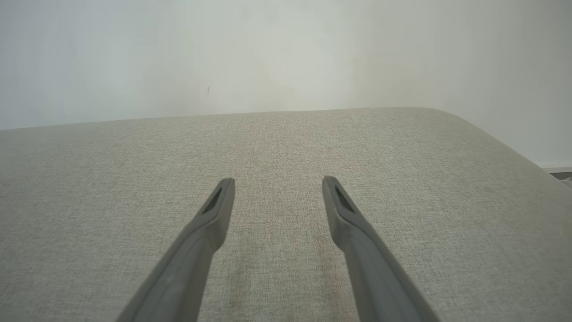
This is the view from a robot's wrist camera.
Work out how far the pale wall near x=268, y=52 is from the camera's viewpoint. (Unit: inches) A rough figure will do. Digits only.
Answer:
18
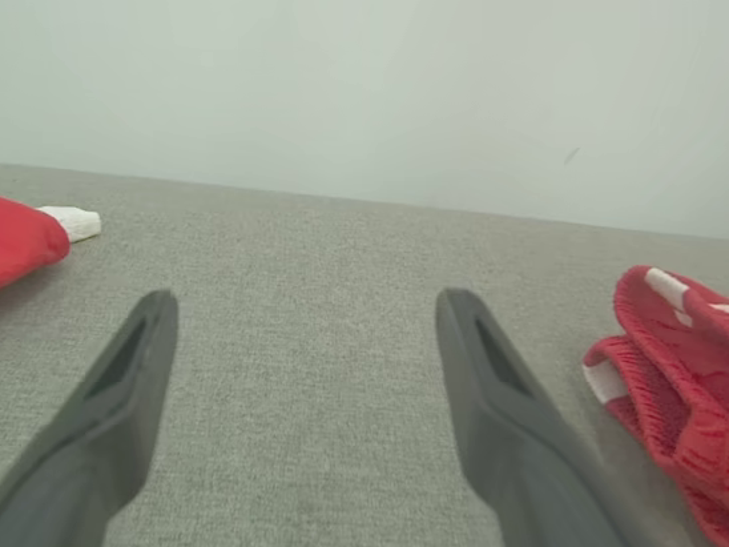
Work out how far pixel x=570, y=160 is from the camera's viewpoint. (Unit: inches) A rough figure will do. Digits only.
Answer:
24
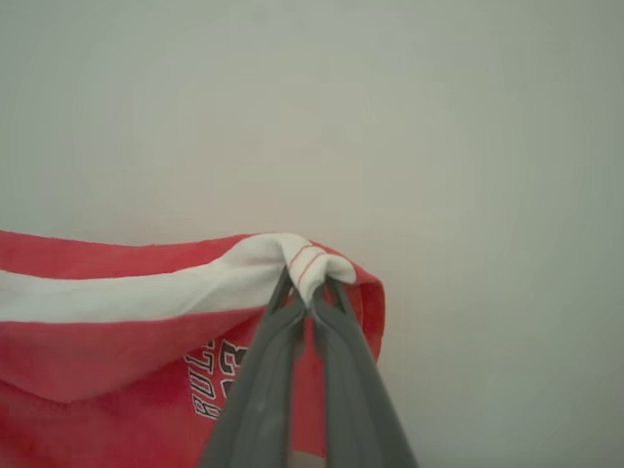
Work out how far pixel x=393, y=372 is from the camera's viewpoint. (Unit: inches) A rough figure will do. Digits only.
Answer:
10
